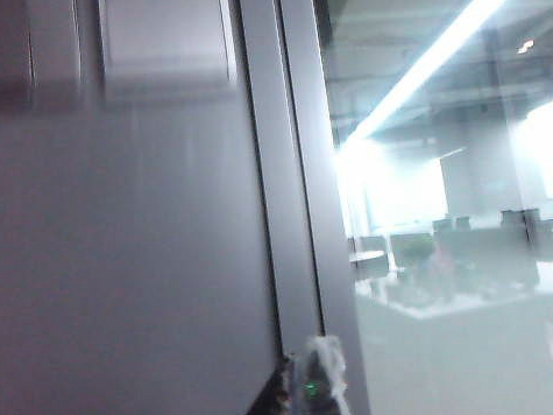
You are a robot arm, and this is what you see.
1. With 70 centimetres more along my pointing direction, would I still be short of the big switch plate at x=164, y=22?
No.
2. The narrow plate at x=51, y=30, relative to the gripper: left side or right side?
Left.
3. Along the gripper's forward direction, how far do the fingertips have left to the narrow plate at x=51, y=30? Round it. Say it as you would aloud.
Twenty-seven centimetres.
